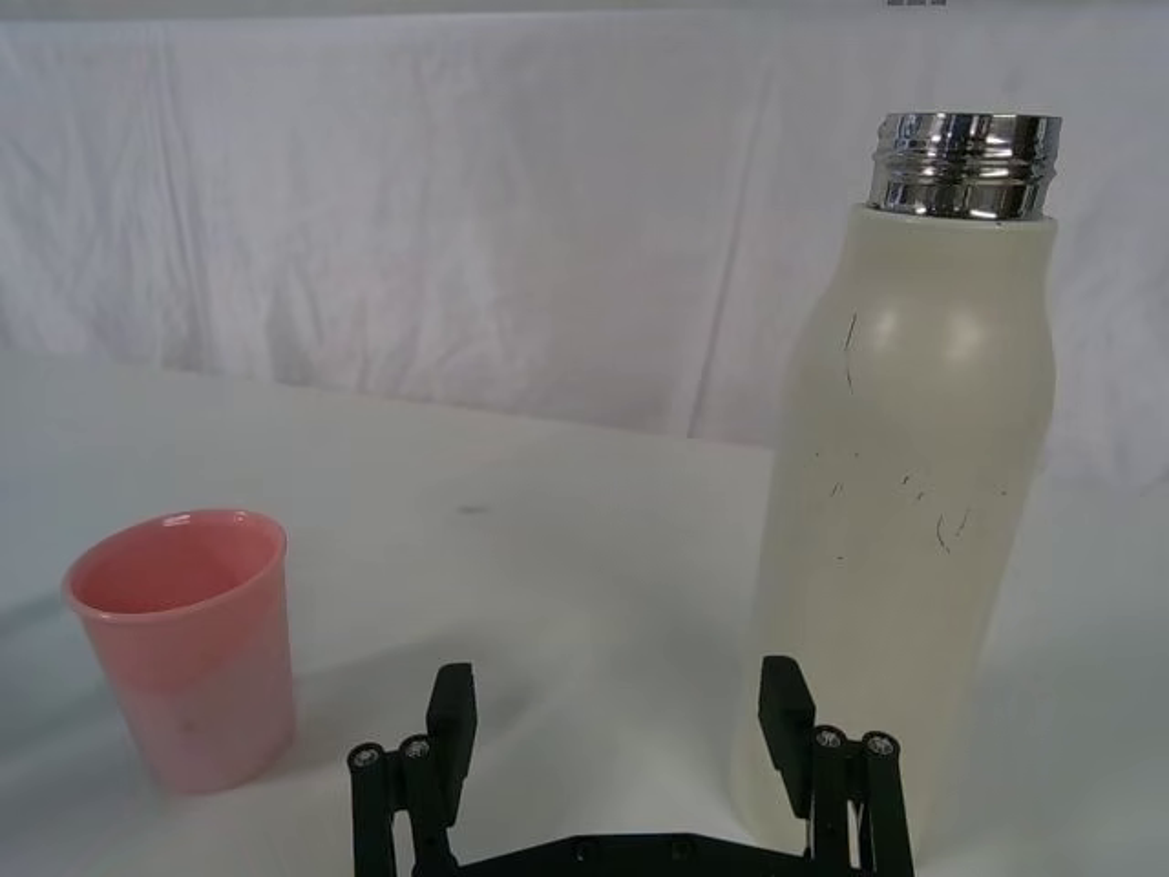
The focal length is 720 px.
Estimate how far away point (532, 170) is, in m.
0.58
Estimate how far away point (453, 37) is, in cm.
56.6
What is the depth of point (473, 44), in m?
0.56
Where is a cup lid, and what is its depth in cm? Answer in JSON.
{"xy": [185, 645], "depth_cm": 22.3}
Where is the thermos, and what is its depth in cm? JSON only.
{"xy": [910, 475], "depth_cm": 17.4}
